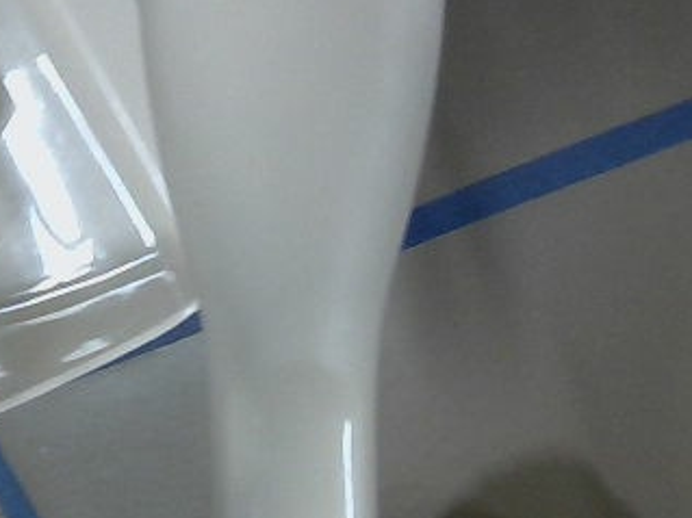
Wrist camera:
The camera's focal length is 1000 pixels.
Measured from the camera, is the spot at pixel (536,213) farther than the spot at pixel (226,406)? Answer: yes
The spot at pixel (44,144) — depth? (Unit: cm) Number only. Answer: 25.2
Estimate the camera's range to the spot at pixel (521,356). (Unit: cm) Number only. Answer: 28.8
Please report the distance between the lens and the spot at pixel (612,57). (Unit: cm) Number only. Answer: 26.1
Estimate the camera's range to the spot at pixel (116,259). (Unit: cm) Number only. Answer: 26.5
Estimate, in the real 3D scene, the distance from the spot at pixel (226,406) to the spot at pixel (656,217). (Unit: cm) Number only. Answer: 17.8
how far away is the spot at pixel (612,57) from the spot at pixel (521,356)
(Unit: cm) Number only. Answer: 8.4
